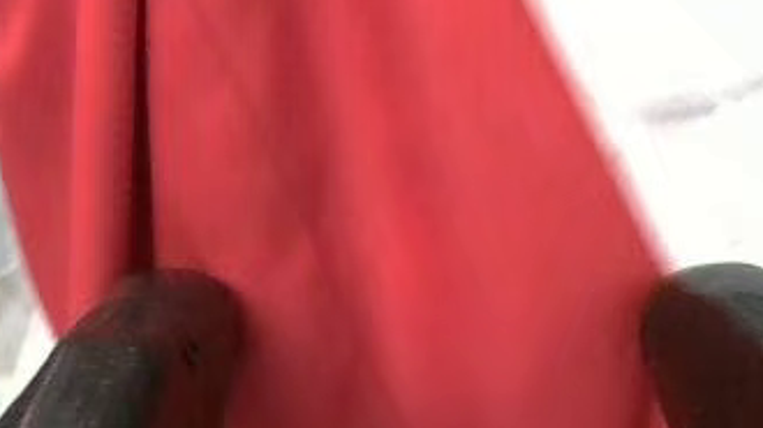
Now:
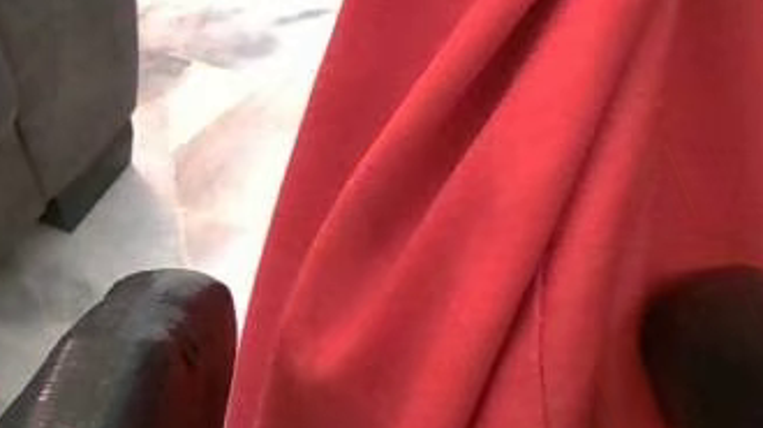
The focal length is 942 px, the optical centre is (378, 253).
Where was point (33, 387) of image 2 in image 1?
on the gripper
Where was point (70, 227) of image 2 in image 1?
out of view
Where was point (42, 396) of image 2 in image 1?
on the gripper
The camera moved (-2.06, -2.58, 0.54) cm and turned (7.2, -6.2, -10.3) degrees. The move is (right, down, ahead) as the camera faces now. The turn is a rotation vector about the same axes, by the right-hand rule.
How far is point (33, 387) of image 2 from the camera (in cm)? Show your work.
In image 1: it moves with the camera, so can't triangulate
Depth by eye: about 7.3 cm
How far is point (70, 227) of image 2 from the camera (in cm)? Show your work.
In image 1: out of view, so can't triangulate
Depth by eye: about 100.6 cm
